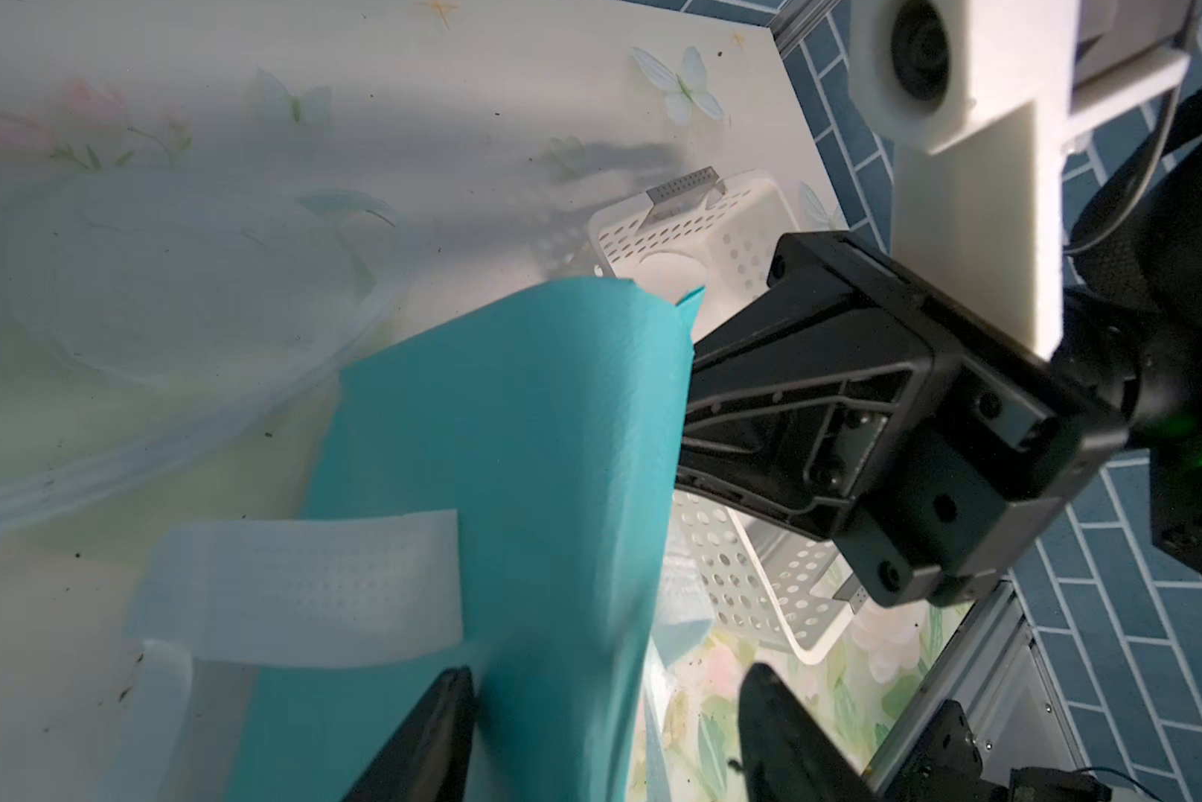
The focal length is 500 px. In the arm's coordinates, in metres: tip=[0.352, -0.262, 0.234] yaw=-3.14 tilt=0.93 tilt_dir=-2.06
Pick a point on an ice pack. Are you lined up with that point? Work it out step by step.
Ice pack: at (169, 299)
Going straight down, the gripper lands at: (605, 673)
Offset right in the picture ~ -0.124 m
Offset up in the picture ~ 0.139 m
Picture right, in the arm's axes = (cos(yaw), sin(yaw)) = (cos(-3.14), sin(-3.14)) = (-1.000, -0.002)
Picture up, in the arm's axes = (-sin(yaw), cos(yaw)) = (0.002, -1.000)
Move = offset right * picture right + offset up * picture up = -0.124 * (-1.000, -0.002) + 0.139 * (0.002, -1.000) = (0.124, -0.139) m
Target = tip + move = (0.352, -0.262) + (0.124, -0.139) = (0.476, -0.401) m
Distance to move = sqrt(0.124**2 + (-0.139)**2) = 0.186 m
Lined up (within 0.02 m)? 0.186 >= 0.02, so no
